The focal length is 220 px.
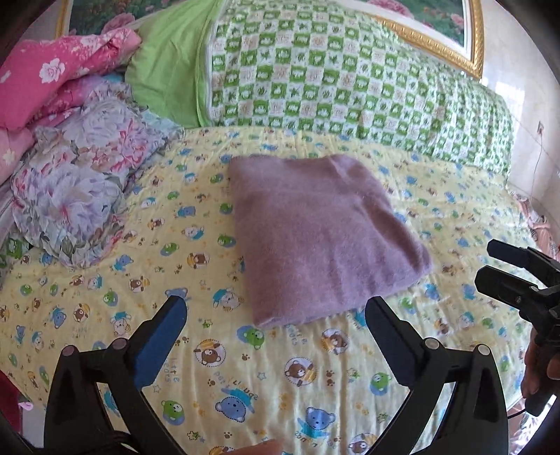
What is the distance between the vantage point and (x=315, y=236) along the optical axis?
0.777 ft

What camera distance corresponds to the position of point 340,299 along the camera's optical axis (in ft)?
0.705

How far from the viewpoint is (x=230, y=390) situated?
0.536ft

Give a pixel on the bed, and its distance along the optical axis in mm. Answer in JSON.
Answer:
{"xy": [280, 378], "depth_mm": 177}

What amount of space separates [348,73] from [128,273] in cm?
61.8

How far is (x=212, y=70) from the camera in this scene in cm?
40.5

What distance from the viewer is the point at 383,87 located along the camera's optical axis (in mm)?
424

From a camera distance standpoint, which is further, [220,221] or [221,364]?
[220,221]

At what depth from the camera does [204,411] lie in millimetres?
144

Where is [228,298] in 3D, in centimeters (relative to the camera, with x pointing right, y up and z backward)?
(-5.8, -7.5, -24.5)

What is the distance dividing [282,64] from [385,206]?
0.411 m

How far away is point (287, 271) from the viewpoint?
0.689 ft

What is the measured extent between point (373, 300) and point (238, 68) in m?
0.544

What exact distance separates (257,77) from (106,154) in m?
0.390

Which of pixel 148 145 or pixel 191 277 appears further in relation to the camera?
pixel 148 145

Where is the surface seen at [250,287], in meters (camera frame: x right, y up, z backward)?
(-0.027, -0.054, -0.216)

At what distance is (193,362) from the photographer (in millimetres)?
179
